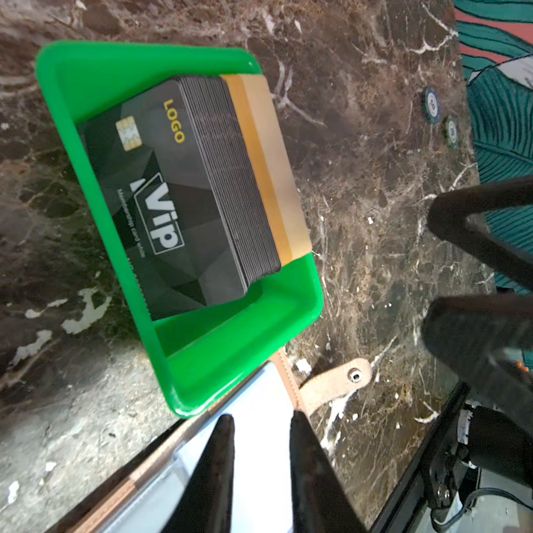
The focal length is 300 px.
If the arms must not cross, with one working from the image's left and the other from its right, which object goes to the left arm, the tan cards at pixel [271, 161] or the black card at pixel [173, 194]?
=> the black card
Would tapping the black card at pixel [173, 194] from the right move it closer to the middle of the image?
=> no
